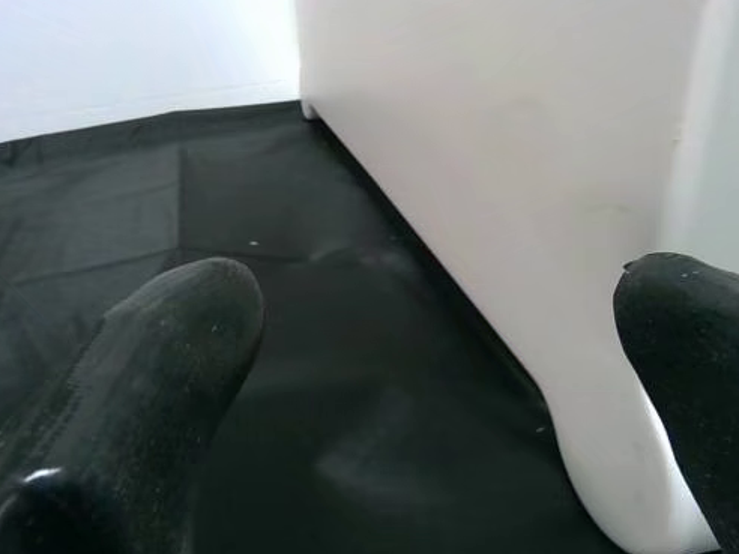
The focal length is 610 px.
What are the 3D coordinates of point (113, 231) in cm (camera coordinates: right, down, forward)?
(-14.3, -2.5, 34.5)

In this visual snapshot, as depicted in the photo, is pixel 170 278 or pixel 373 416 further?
pixel 373 416

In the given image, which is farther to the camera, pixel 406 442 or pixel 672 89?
pixel 406 442

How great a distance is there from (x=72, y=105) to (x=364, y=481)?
477 millimetres

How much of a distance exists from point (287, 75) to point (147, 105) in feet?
0.413

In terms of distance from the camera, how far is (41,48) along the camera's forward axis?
0.499 metres

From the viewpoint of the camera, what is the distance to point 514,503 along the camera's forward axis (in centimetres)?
16.4

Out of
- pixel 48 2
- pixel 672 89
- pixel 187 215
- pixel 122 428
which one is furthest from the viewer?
pixel 48 2

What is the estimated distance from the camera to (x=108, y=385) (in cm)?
6.4

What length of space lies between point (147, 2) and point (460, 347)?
0.435 metres

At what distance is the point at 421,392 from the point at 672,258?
0.124 m

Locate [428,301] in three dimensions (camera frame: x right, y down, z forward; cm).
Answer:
(2.5, 1.0, 25.7)

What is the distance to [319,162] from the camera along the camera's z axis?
0.426 metres

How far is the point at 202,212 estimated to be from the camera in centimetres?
36.1

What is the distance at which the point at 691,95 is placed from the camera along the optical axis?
4.34 inches

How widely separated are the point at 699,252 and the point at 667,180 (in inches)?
0.65

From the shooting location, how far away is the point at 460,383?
20.9 centimetres

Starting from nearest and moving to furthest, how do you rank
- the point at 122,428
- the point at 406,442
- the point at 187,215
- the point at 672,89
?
the point at 122,428 → the point at 672,89 → the point at 406,442 → the point at 187,215

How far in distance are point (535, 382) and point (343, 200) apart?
192 millimetres

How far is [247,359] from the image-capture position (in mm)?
90

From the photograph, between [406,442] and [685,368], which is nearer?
[685,368]

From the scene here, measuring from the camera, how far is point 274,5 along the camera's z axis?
20.63 inches

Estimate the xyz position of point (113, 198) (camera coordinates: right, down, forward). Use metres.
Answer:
(-0.163, -0.050, 0.390)
